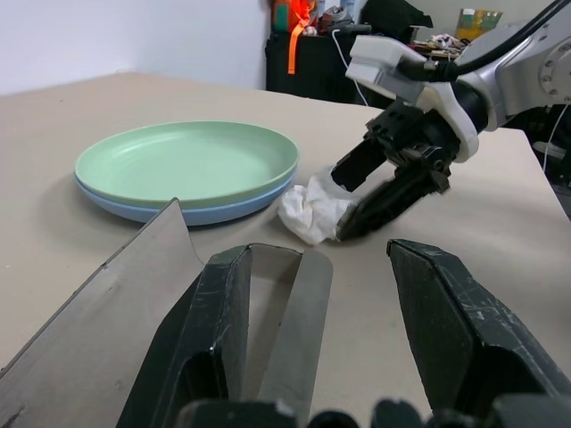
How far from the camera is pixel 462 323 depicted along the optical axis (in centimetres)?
6.3

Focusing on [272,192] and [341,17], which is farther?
[341,17]

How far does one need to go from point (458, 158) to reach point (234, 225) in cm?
16.5

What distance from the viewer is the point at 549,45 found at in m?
0.210

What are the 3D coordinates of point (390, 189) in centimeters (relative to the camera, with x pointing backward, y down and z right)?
(-23.8, -1.8, 7.0)

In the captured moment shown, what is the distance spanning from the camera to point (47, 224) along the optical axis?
0.868 feet

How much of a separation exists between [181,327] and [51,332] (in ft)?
0.242

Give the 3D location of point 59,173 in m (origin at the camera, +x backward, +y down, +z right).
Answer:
(-0.341, -0.042, -0.222)

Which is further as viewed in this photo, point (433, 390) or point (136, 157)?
point (136, 157)

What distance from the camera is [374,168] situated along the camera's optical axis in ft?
0.916

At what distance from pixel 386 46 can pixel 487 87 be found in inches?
3.51

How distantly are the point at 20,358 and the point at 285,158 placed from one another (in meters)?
0.267

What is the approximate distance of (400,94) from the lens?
0.210 meters

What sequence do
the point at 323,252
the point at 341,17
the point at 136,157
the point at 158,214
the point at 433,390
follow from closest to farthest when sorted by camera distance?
the point at 433,390, the point at 158,214, the point at 323,252, the point at 136,157, the point at 341,17

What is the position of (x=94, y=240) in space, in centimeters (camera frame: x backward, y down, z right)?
(-25.1, 1.8, -13.8)

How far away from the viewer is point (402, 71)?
19.8cm

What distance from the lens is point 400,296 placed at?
9.9 cm

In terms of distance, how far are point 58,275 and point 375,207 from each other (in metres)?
0.207

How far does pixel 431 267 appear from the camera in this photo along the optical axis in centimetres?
7.8

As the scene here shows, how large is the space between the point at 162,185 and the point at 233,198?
9.1cm

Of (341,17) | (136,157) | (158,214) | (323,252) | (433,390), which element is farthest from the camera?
(341,17)

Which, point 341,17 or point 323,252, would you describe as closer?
point 323,252

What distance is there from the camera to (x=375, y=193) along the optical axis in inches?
9.55
